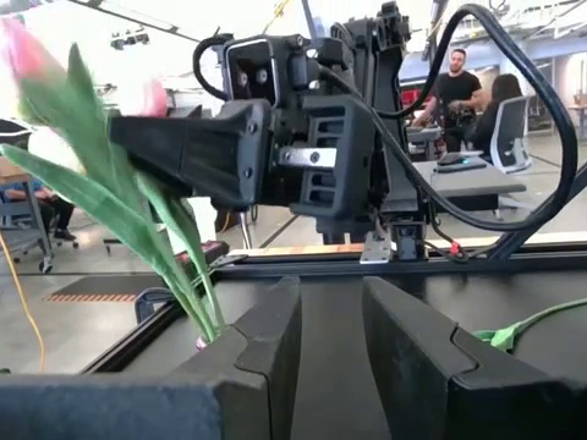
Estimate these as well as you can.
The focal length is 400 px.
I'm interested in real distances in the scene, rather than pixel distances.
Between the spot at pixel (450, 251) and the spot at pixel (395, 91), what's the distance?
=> 0.290 m
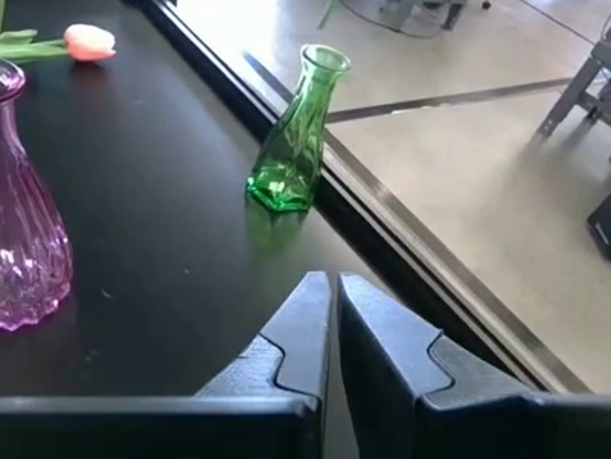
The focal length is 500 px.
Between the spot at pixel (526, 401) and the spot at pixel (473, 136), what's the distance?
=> 2.572 m
